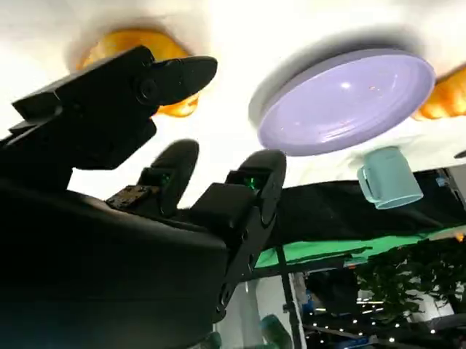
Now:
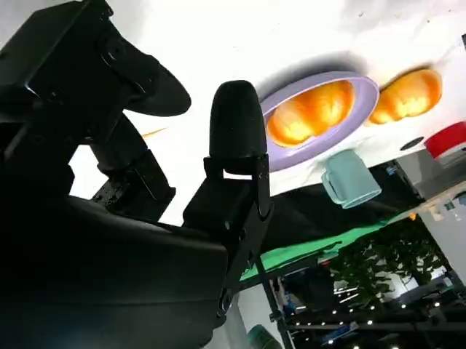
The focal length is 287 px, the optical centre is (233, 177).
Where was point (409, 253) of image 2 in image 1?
[449, 276]
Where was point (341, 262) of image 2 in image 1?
[370, 271]
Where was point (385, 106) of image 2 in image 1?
[442, 98]
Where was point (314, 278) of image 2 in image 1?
[338, 282]
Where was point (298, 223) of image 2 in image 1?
[327, 220]
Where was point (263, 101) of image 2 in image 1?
[299, 73]
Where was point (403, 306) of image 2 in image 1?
[432, 331]
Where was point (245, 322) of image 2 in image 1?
[260, 310]
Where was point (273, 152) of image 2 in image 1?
[306, 134]
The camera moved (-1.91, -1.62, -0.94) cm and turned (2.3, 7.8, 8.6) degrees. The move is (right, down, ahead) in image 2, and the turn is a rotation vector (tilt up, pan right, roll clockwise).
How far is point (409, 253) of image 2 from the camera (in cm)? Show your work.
Match in image 1: (449, 276)
Lens distortion: small
Corrected for the turn = (449, 276) rotated by (-2.3, -7.8, -8.6) degrees = (407, 251)
Shift in x = 407 - 409 = -2 px, too small to triangulate
Estimated depth ~ 312.5 cm
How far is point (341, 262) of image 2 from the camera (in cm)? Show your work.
Match in image 1: (370, 271)
Lens distortion: small
Corrected for the turn = (370, 271) rotated by (-2.3, -7.8, -8.6) degrees = (339, 260)
Shift in x = 339 - 341 = -2 px, too small to triangulate
Estimated depth ~ 353.0 cm
